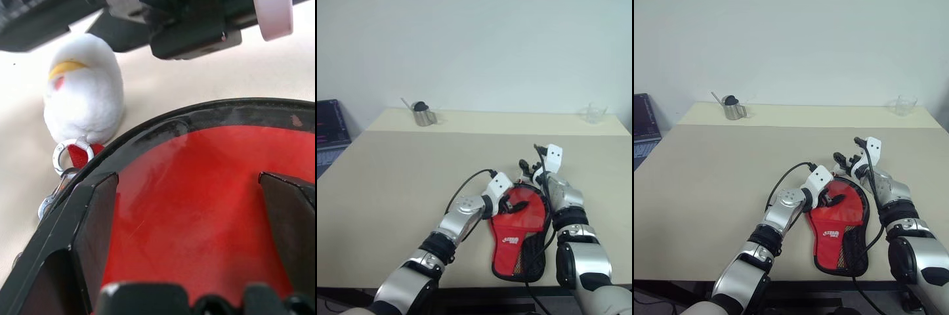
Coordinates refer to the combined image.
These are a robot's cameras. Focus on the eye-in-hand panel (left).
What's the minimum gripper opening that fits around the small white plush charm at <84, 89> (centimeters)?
4.1 centimeters
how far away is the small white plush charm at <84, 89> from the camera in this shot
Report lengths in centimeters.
13.5 centimeters
